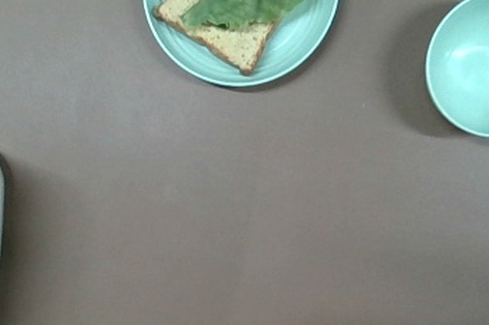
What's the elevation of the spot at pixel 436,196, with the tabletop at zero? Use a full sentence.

Relative to the tabletop, the height of the spot at pixel 436,196 is 0.000 m.

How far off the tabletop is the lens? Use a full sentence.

The lens's height over the tabletop is 0.588 m.

